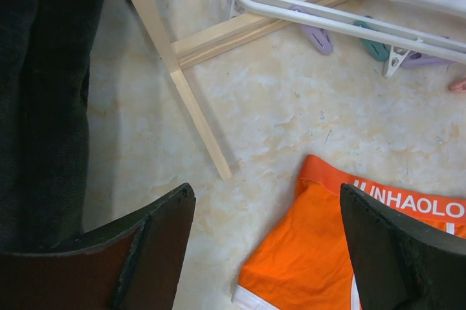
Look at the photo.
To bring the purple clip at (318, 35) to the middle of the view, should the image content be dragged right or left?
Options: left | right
left
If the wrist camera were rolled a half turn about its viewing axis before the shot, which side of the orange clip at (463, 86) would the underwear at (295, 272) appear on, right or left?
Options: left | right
right
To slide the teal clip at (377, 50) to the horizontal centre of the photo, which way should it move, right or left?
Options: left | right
left
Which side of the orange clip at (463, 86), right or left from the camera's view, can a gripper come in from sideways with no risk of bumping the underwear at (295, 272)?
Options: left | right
right
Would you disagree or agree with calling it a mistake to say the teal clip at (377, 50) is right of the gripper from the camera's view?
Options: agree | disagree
disagree
